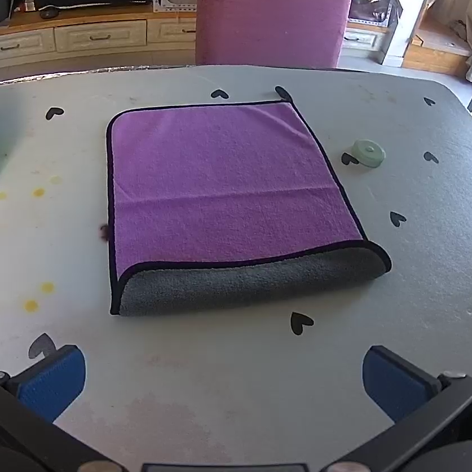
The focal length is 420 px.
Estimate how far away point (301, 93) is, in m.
0.663
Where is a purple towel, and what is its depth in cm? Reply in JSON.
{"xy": [220, 192], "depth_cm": 50.1}
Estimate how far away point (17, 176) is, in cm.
48.7
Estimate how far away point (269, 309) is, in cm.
41.9
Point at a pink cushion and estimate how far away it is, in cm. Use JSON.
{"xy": [273, 1], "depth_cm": 168.9}
